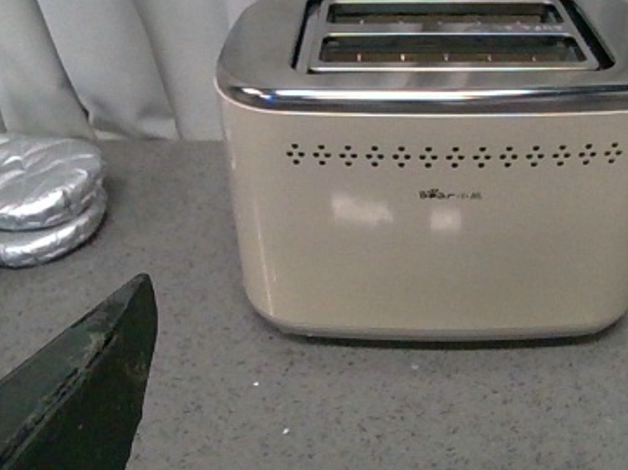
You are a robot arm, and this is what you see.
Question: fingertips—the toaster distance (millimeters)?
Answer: 254 mm

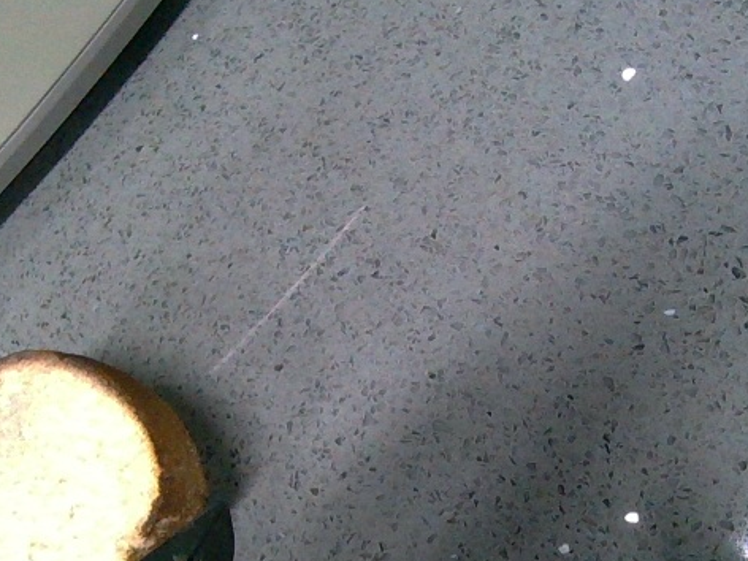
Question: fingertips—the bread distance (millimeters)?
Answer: 136 mm

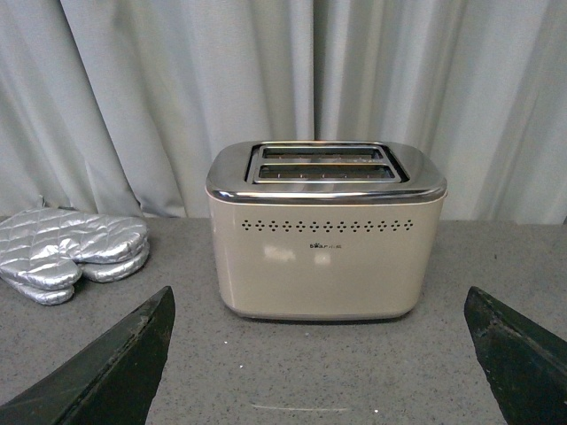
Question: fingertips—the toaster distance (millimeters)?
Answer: 251 mm

